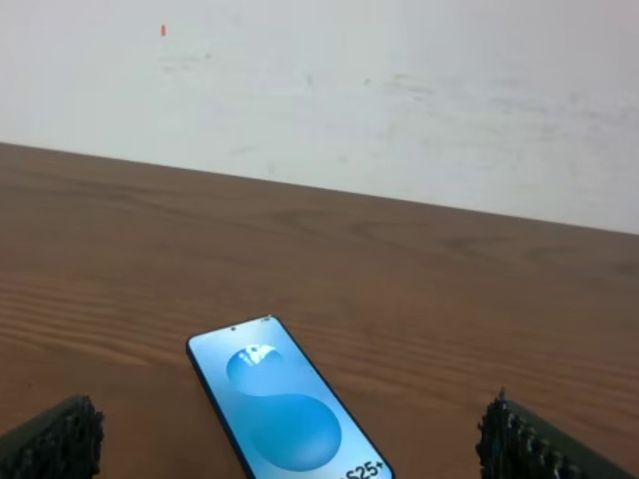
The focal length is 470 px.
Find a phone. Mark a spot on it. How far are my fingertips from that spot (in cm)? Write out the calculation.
Where the fingertips would meet: pixel (290, 422), depth: about 9.5 cm
Phone: pixel (318, 471), depth: about 25.6 cm
Forward = object depth - fingertip depth = 25.6 - 9.5 = 16.1 cm
Right of the fingertips: about 1.3 cm
Down from the fingertips: about 8.4 cm
Straight-line distance = sqrt(forward^2 + right^2 + down^2) = sqrt(16.1^2 + 1.3^2 + 8.4^2) = 18.2 cm
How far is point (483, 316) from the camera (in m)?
0.415
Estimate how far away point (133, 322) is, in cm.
35.2
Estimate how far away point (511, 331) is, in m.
0.402
